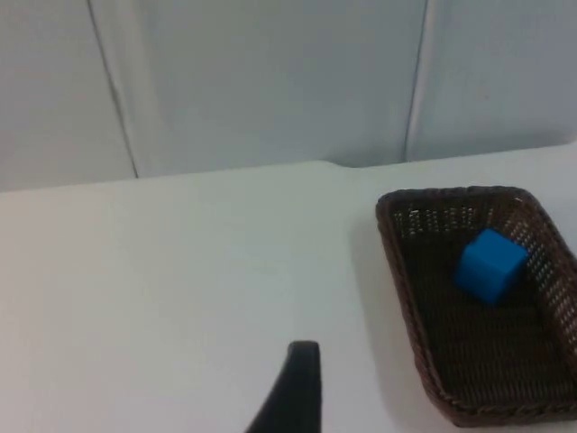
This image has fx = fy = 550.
(1) How wide does the hand have to open to take the large blue cube at (489, 264)?
Solution: 60 mm
(2) Need depth of the dark brown woven rectangular basket at (410, 297) from the camera.
Solution: 537 mm
(3) What is the distance between the large blue cube at (489, 264) and the dark brown woven rectangular basket at (410, 297), measured point to point?
Solution: 99 mm
